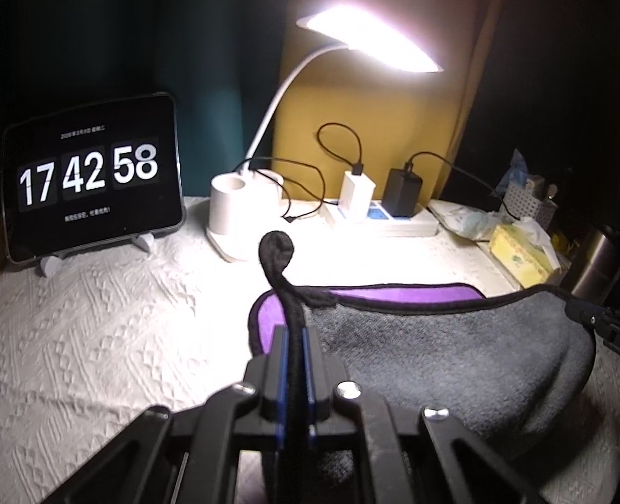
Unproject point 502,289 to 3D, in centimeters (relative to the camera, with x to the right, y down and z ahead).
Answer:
(29.5, 5.3, 35.7)

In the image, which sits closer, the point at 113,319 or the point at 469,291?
the point at 113,319

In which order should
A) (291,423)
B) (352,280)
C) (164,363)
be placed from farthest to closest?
(352,280)
(164,363)
(291,423)

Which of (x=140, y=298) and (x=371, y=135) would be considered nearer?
(x=140, y=298)

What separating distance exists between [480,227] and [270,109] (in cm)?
36.8

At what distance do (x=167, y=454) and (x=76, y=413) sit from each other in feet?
0.570

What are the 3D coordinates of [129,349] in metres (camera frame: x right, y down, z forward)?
(-0.153, 0.081, 0.193)

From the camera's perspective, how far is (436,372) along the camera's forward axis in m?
0.123

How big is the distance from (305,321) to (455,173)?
0.505m

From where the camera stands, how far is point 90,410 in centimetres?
13.8

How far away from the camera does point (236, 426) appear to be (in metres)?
0.064

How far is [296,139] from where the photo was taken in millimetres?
383

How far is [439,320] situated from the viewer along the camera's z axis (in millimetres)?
152

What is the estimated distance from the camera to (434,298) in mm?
314

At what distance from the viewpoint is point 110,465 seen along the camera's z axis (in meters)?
0.039

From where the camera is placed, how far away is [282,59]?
30.7 centimetres

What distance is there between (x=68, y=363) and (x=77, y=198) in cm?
19.8
